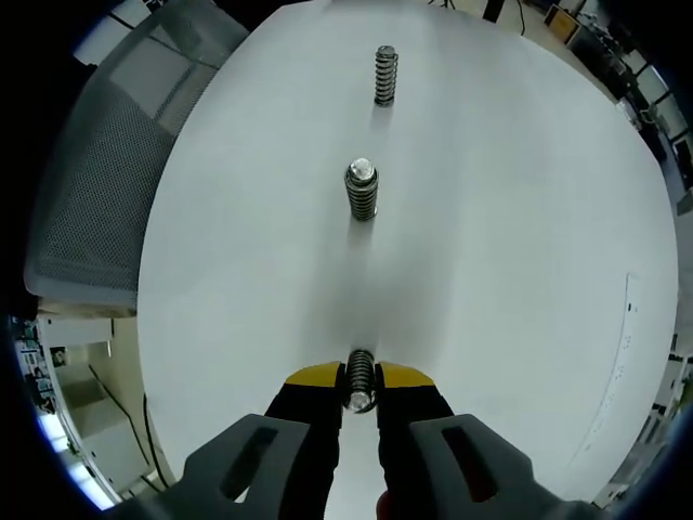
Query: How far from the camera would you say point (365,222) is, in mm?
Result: 149 mm.
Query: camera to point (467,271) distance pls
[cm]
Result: Close to 14.2 cm.
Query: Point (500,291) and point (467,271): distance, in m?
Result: They're about 0.032 m apart.
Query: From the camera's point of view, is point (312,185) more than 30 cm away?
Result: No
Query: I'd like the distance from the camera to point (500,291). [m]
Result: Point (500,291) sits about 0.139 m away.
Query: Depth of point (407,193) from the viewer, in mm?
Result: Point (407,193) sits about 149 mm away.
